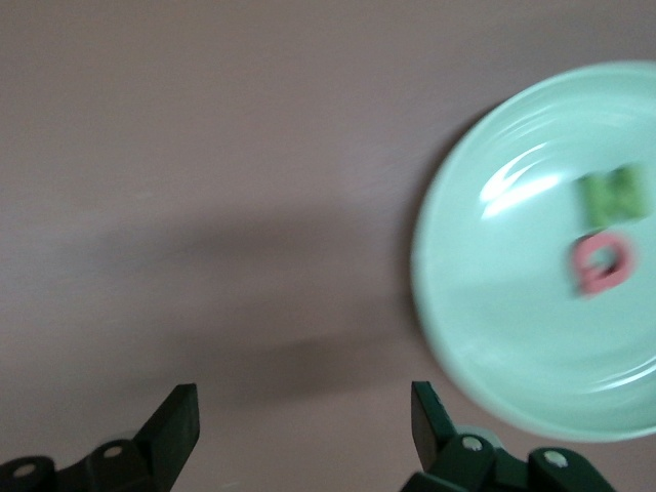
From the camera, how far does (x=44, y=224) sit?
0.24m

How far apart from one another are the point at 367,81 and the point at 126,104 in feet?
0.47

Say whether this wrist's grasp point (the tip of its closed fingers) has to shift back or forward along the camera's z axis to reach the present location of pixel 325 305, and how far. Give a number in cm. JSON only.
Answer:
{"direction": "forward", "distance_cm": 7.5}

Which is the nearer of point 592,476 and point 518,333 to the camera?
point 592,476

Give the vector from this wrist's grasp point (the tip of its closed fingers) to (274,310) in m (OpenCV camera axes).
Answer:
(-0.023, -0.022, 0.077)

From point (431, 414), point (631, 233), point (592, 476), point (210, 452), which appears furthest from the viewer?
point (210, 452)

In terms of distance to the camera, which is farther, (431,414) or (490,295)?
(490,295)

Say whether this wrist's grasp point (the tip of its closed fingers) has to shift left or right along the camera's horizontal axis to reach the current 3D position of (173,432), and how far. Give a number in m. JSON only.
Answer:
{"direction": "left", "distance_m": 0.040}

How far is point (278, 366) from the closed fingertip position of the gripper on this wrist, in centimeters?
8.3

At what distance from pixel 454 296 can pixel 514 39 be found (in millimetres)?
150

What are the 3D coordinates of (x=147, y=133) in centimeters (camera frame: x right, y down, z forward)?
(-10.9, -6.8, 23.4)

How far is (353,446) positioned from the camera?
0.25 m

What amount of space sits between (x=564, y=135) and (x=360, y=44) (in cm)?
12.5

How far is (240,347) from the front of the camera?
0.798 ft

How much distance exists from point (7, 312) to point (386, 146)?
0.26m

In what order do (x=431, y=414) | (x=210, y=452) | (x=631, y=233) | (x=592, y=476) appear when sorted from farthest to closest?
(x=210, y=452) > (x=631, y=233) > (x=431, y=414) > (x=592, y=476)

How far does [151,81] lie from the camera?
23.1 centimetres

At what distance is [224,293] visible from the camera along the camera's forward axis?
0.24 meters

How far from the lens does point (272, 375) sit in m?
0.24

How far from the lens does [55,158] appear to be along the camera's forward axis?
23.7 cm

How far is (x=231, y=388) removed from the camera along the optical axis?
0.25 meters

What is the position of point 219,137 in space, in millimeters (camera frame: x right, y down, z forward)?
(-65, -65, 233)

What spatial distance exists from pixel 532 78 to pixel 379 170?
101mm

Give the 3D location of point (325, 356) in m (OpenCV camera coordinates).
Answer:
(-0.003, 0.066, 0.242)

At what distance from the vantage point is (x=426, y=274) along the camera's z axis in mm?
219

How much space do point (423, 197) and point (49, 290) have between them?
23.6 centimetres

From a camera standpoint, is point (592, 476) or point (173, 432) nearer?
point (592, 476)
